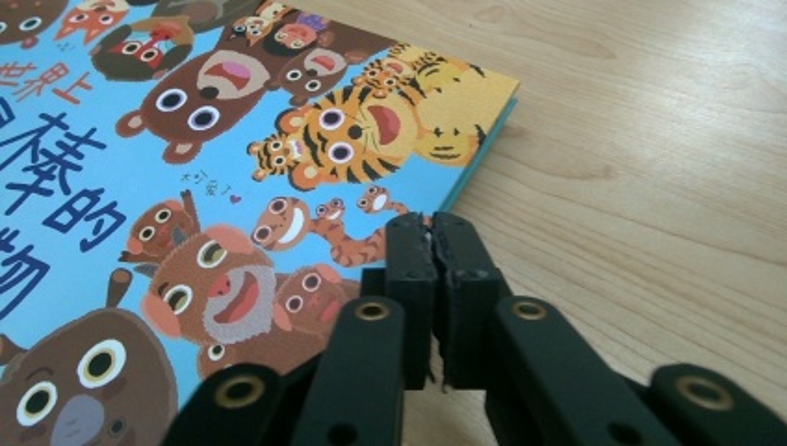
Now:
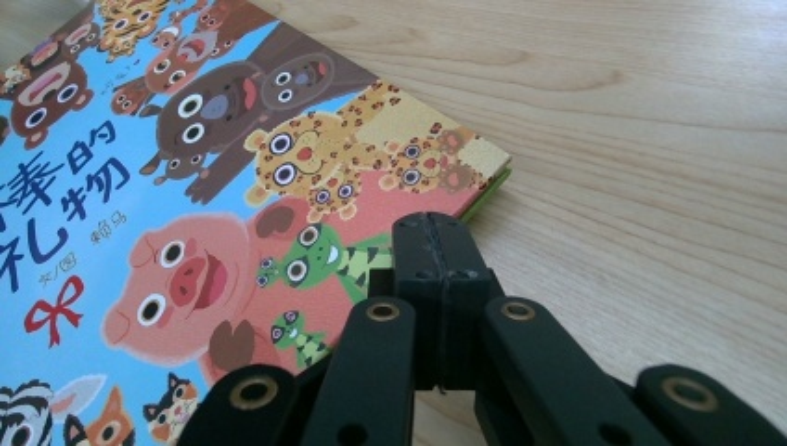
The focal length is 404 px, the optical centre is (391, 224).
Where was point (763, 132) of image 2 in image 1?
[728, 247]
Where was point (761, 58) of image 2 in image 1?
[728, 175]
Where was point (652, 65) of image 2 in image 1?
[633, 161]
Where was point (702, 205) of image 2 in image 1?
[672, 311]
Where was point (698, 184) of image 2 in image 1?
[669, 290]
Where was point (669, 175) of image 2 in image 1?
[643, 275]
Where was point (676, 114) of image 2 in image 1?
[652, 214]
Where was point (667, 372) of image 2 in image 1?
on the gripper
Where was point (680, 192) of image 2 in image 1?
[652, 294]
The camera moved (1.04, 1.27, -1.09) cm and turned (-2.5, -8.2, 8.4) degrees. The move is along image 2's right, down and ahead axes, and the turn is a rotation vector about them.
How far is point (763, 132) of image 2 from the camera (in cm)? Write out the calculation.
In image 1: (728, 247)
Lens distortion: small
Without the rotation = (728, 247) rotated by (2.5, 8.2, -8.4) degrees = (839, 170)
Disparity in x = 839 − 763 = 76 px
Pixels from centre = 839 − 391 = 448 px
Depth = (focal length × move right − pixels from centre × move ahead) / disparity = (404 × 1.04 − 448 × (-1.09)) / 76 = (420.16 − (-488.32)) / 76 = 908.48 / 76 = 12.0 cm
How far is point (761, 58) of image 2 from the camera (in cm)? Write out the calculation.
In image 1: (728, 175)
Lens distortion: small
Without the rotation = (728, 175) rotated by (2.5, 8.2, -8.4) degrees = (830, 87)
Disparity in x = 830 − 761 = 69 px
Pixels from centre = 830 − 391 = 439 px
Depth = (focal length × move right − pixels from centre × move ahead) / disparity = (404 × 1.04 − 439 × (-1.09)) / 69 = (420.16 − (-478.51)) / 69 = 898.67 / 69 = 13.0 cm
